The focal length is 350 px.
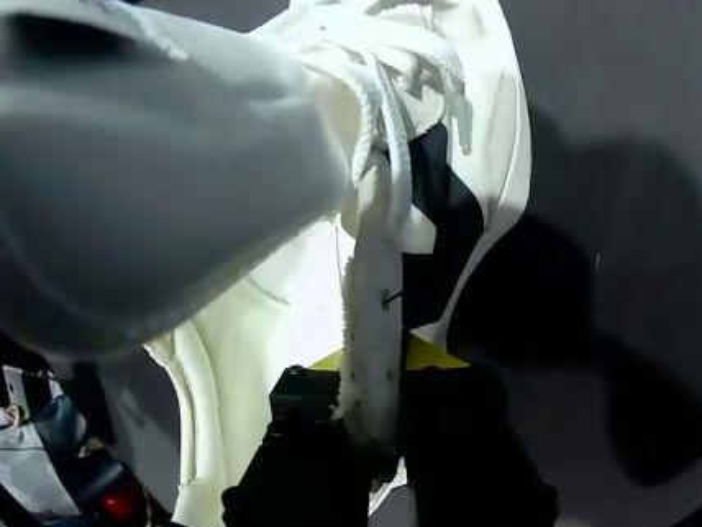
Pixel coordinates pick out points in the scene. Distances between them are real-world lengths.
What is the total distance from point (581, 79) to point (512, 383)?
161 mm

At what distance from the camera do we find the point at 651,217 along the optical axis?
122mm

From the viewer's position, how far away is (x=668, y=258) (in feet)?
0.392

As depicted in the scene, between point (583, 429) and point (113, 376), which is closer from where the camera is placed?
point (583, 429)

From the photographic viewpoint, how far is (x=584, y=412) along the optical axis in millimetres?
140

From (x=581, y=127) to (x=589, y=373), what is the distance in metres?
0.125

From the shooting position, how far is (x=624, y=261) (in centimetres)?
13.1

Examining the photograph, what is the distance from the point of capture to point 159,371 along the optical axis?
0.268 meters

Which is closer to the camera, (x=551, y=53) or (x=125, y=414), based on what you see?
(x=551, y=53)

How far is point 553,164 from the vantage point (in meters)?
0.142

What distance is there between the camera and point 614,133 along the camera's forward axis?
127 mm

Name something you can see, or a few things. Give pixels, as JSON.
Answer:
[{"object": "shoe", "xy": [151, 158]}]

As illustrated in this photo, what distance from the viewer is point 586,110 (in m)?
0.132

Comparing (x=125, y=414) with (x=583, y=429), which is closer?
(x=583, y=429)

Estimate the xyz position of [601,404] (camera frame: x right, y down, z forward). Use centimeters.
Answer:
(12.5, 8.1, 13.7)

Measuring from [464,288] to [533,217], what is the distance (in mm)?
48

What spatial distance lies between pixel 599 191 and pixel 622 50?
85mm

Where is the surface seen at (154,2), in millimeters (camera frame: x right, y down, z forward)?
(-254, -297, 284)
